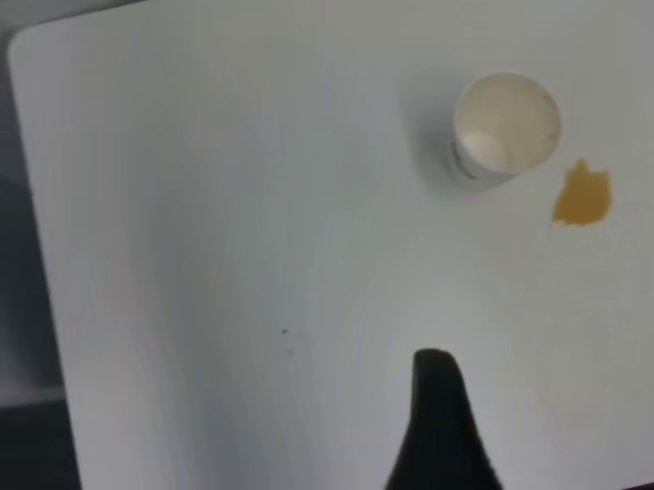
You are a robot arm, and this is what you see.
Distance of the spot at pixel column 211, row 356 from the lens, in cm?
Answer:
61.0 cm
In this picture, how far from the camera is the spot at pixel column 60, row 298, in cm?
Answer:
62.3 cm
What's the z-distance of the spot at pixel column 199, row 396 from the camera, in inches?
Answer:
23.8 in
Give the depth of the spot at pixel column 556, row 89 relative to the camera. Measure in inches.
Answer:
25.5 in
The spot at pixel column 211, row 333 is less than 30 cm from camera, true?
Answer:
Nope
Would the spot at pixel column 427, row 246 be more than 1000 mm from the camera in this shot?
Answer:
Nope
